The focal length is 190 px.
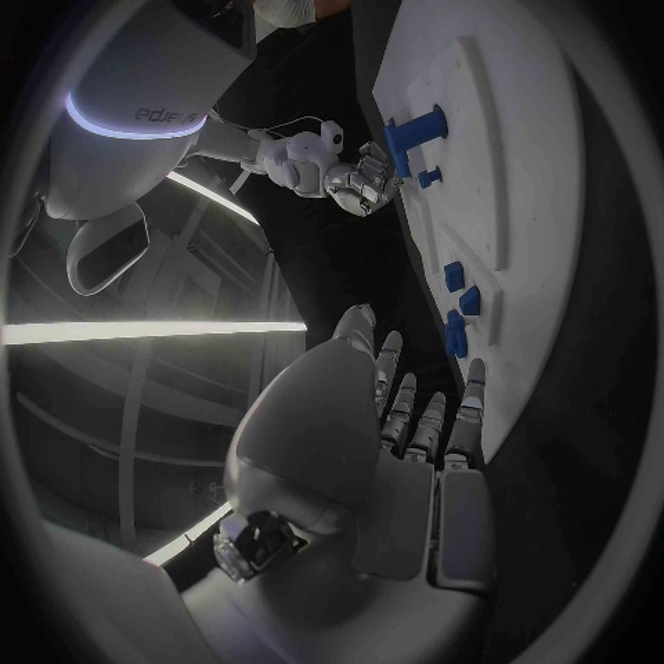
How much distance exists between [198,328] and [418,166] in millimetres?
1732

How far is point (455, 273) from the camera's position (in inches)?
5.95

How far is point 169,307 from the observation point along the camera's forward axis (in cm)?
183.8

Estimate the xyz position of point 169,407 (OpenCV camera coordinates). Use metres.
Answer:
(-1.448, 0.531, 1.233)

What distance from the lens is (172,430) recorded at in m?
1.48

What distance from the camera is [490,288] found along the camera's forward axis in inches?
4.04

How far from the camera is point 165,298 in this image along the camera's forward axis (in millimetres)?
1803

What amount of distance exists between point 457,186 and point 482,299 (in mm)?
72

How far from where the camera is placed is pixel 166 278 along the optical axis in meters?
1.82

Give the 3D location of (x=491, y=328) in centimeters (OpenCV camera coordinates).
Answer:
(12.1, -0.2, 11.6)

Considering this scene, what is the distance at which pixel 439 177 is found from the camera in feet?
0.42

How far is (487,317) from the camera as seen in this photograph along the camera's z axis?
117 millimetres

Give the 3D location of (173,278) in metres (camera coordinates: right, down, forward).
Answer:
(-2.090, -0.555, 1.895)

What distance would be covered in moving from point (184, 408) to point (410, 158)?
1.98 metres

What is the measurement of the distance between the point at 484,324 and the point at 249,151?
0.51m

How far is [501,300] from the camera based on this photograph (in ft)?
0.33

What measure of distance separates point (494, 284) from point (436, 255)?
172mm

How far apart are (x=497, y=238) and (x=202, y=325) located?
179.0 cm
